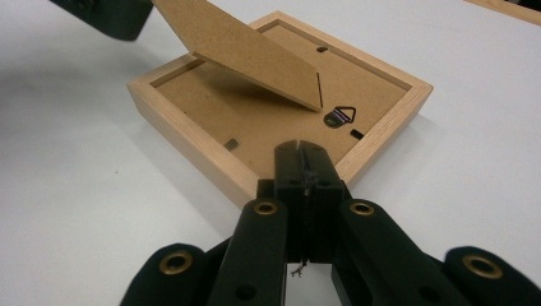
Question: Depth of pixel <47, 72> from the viewer?
A: 2 inches
B: 16 inches
C: 8 inches
D: 4 inches
Answer: C

Question: Depth of pixel <78, 230> from the viewer?
A: 7 inches
B: 5 inches
C: 14 inches
D: 10 inches
Answer: B

Question: Depth of pixel <155, 174> from the viewer?
A: 11 inches
B: 3 inches
C: 6 inches
Answer: C

Question: Depth of pixel <521, 269> from the viewer?
A: 5 inches
B: 3 inches
C: 7 inches
D: 2 inches
Answer: A

Question: Depth of pixel <129, 79> from the viewer?
A: 8 inches
B: 15 inches
Answer: A

Question: Depth of pixel <37, 40> from the viewer?
A: 9 inches
B: 18 inches
C: 12 inches
Answer: A

Question: Depth of pixel <410, 38> from the viewer?
A: 18 inches
B: 5 inches
C: 3 inches
D: 9 inches
Answer: D

